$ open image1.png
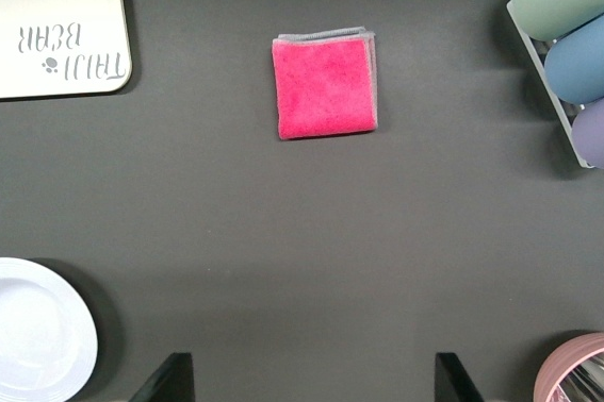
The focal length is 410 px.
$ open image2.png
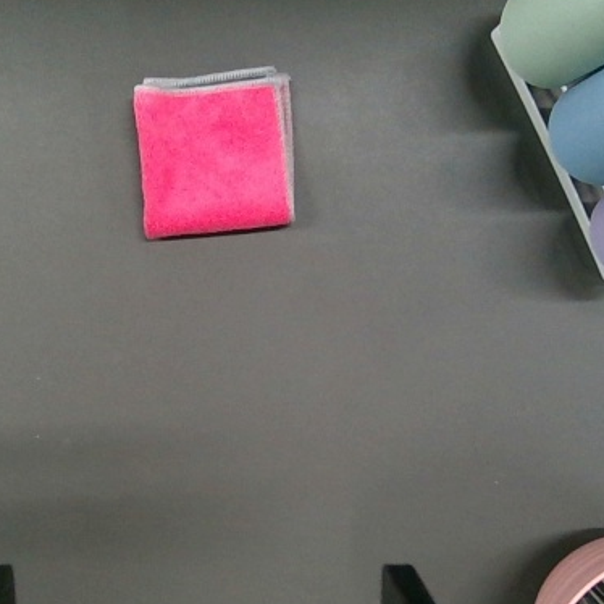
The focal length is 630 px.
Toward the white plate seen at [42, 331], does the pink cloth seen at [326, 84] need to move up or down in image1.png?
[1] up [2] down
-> 2
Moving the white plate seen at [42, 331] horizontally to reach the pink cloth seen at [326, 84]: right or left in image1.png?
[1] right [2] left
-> 1
